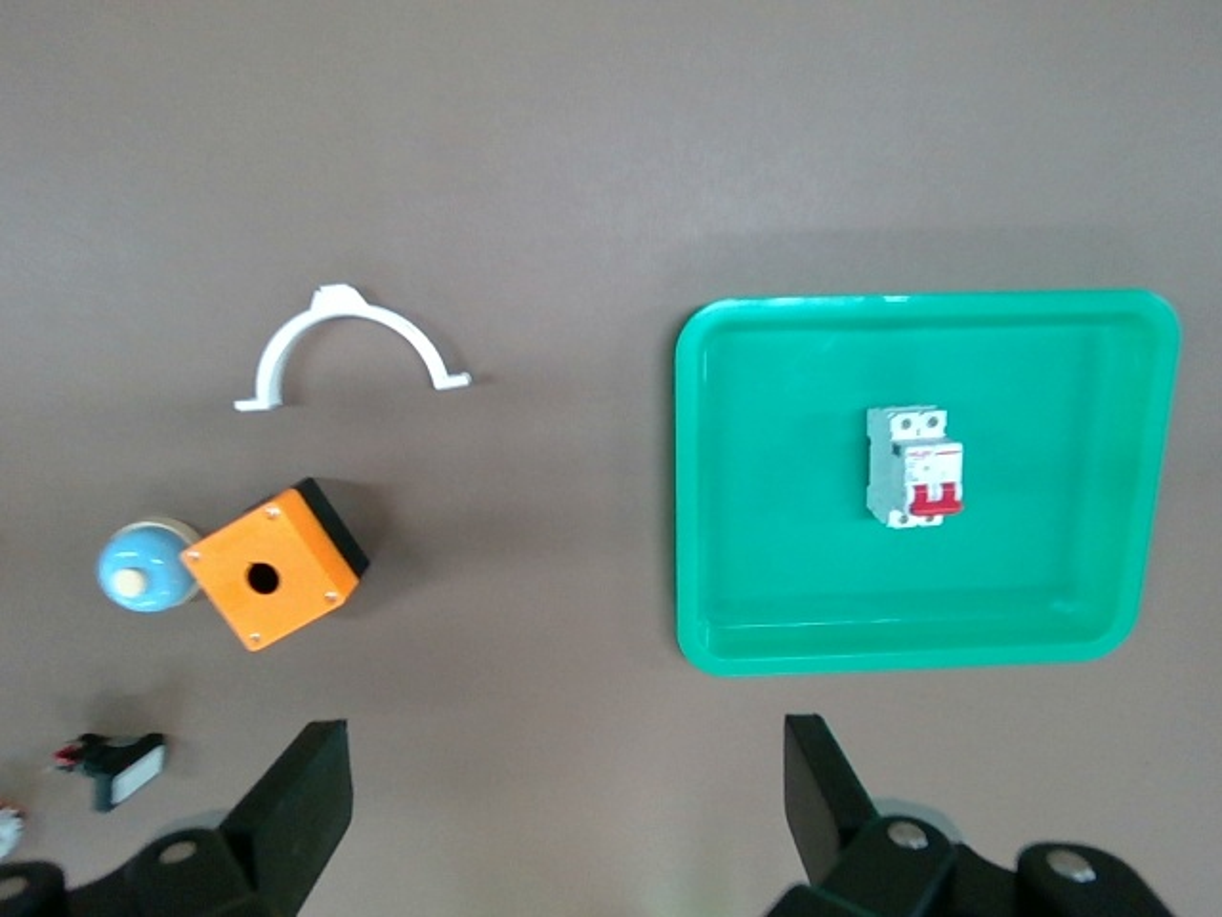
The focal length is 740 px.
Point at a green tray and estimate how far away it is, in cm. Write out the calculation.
Position in the image: (764, 575)
Edges: (677, 488), (1160, 477)
Size in pixels = sqrt((1160 - 677)**2 + (488 - 477)**2) = 483 px
Real size ~ 33.3 cm
Distance = focal length * real size / size in pixels = 740 * 33.3 / 483 = 51.0 cm
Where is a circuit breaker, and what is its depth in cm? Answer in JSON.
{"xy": [913, 467], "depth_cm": 45.3}
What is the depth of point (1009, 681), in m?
0.565
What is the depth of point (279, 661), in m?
0.541
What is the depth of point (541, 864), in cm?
59.2
